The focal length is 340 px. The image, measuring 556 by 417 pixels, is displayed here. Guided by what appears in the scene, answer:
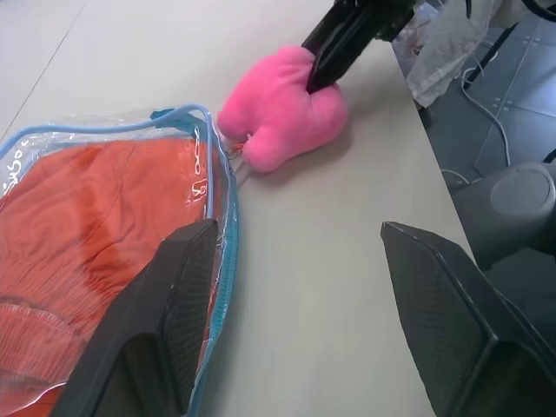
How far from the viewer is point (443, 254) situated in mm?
73

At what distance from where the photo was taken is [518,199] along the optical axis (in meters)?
0.356

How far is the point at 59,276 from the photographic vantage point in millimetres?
209

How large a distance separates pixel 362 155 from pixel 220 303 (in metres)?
0.146

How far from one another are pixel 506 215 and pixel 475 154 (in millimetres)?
680

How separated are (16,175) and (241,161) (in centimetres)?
20.2

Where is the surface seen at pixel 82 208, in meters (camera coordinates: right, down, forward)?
(-0.139, -0.001, 0.242)

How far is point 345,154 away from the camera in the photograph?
25.5 centimetres

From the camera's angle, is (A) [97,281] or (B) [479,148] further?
(B) [479,148]

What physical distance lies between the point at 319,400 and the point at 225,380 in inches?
1.96

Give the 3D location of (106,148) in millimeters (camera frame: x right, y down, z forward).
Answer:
(-142, -52, 283)

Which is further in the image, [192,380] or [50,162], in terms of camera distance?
[50,162]

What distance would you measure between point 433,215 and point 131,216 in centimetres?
20.0

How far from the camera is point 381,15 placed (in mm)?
230

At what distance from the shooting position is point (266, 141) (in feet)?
0.771

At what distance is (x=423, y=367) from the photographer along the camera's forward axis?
7.5cm

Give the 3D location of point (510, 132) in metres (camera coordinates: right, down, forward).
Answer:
(0.658, -0.221, 0.958)

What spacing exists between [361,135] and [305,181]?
0.061 m

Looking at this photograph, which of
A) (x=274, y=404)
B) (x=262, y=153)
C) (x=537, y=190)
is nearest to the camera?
(x=274, y=404)

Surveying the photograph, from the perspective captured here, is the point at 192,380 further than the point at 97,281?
No

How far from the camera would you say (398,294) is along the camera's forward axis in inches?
3.64

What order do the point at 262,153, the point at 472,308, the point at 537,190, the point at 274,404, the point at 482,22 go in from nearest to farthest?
the point at 472,308 → the point at 274,404 → the point at 262,153 → the point at 537,190 → the point at 482,22

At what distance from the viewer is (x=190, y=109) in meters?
0.269
